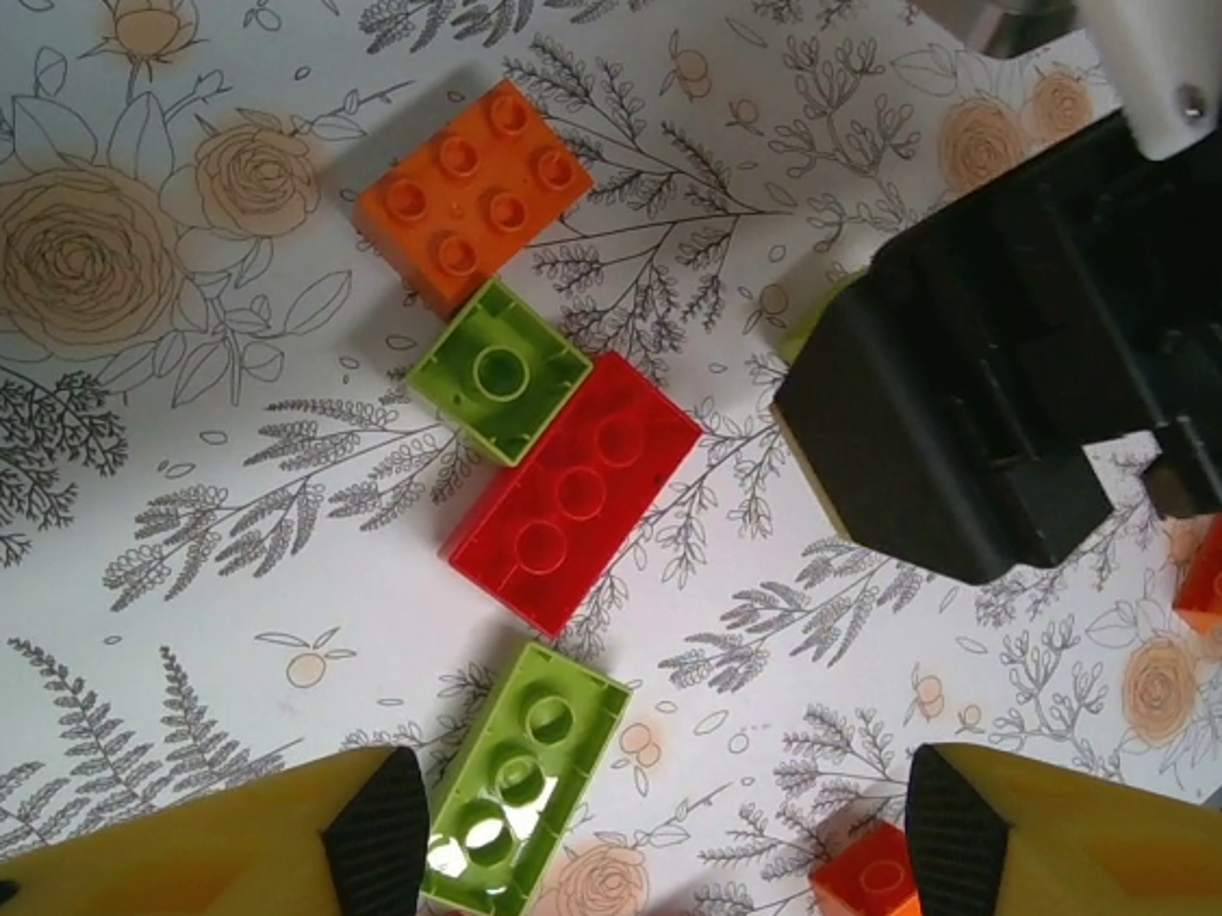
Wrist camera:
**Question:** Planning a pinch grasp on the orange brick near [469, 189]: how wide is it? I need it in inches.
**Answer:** ~1.2 in

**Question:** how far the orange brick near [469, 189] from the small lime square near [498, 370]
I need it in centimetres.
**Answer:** ~4.2 cm

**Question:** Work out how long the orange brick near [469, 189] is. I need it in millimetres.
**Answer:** ~49 mm

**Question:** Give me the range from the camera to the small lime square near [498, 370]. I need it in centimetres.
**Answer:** ~19.8 cm

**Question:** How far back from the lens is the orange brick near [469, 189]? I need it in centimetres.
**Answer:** ~19.5 cm

